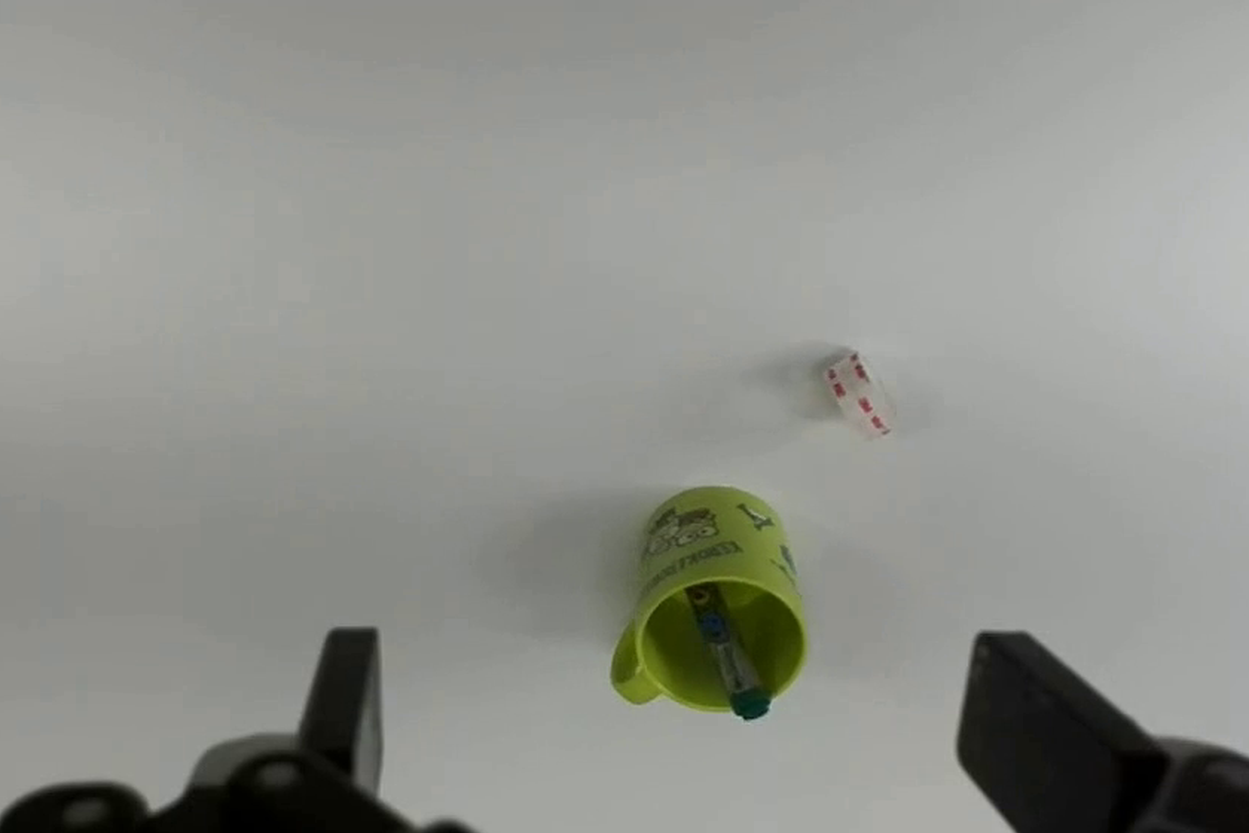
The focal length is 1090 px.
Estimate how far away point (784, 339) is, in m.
0.562
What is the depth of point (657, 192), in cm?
53.2
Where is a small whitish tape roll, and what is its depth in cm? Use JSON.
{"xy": [855, 388], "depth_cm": 53.3}
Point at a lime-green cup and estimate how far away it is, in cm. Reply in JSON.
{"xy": [715, 537], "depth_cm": 56.3}
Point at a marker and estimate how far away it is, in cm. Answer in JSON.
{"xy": [742, 686], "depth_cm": 56.4}
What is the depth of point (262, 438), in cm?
63.6
